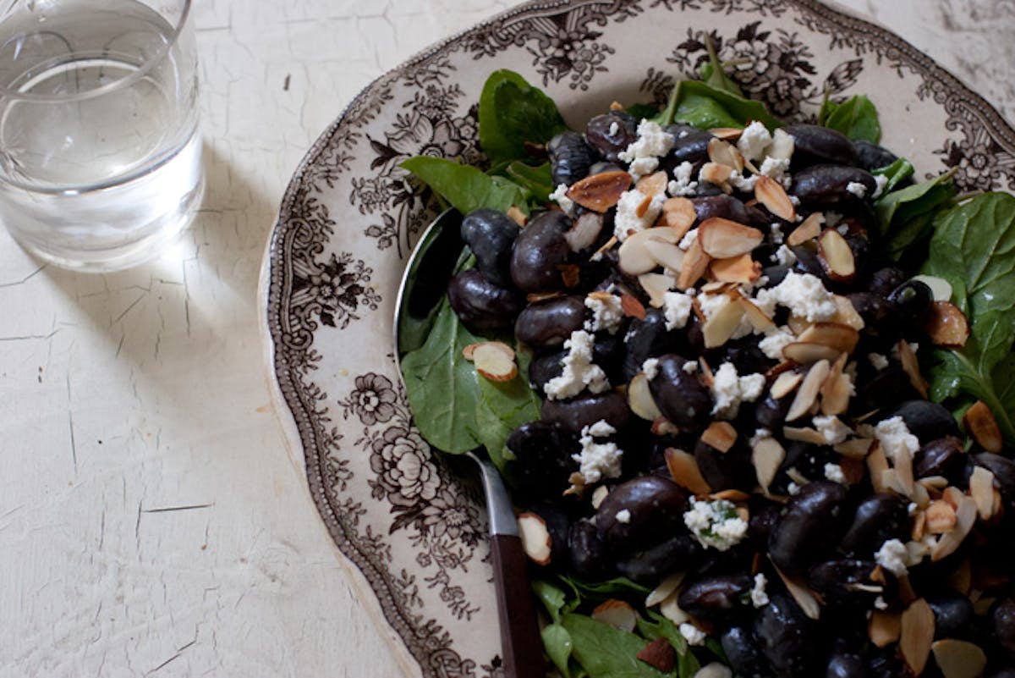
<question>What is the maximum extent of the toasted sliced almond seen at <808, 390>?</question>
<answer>I'd guess 0.8 in.</answer>
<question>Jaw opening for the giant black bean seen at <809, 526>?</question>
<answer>Around 0.7 in, I'd say.</answer>
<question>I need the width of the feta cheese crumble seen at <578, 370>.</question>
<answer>Something like 0.6 in.</answer>
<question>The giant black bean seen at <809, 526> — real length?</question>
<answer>Around 1.1 in, longest side.</answer>
